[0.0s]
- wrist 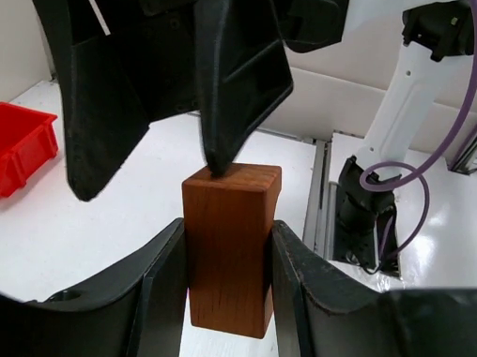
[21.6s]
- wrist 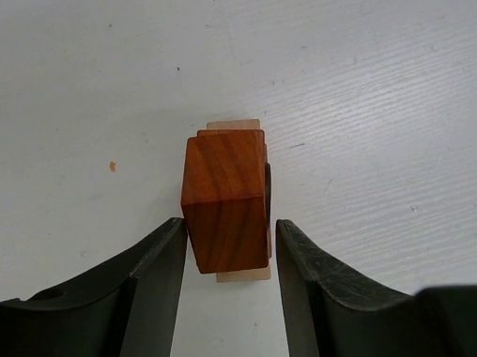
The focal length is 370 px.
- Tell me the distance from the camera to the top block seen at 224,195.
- 131 millimetres
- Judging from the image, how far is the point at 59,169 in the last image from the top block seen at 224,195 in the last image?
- 153 millimetres
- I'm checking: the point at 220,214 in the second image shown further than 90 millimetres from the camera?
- yes
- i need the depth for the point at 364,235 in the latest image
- 226 millimetres
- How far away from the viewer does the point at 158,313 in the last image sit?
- 106 millimetres
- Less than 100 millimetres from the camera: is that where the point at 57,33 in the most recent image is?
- no
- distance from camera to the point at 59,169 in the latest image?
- 237 millimetres
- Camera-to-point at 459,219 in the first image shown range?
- 708 millimetres
